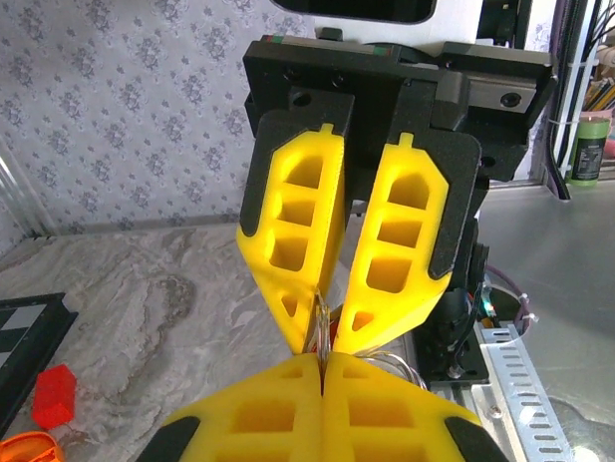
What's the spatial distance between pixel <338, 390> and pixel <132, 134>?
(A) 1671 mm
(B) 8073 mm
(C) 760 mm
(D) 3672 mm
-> C
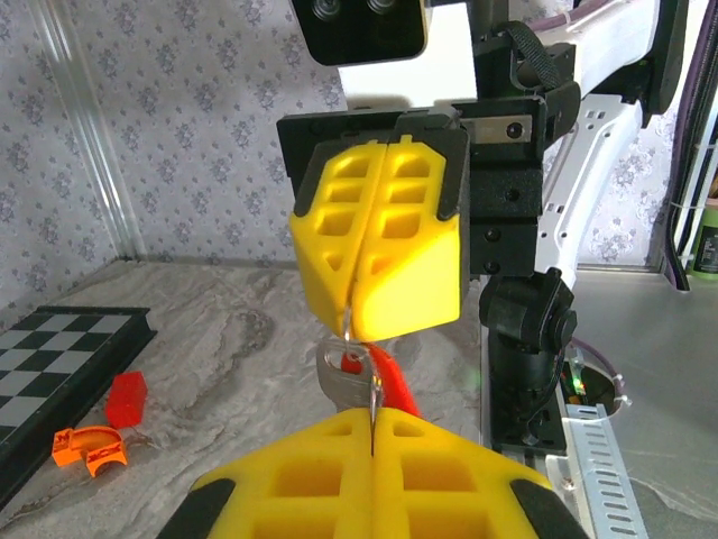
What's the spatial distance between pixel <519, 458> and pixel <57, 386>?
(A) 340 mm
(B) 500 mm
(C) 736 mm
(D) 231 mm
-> B
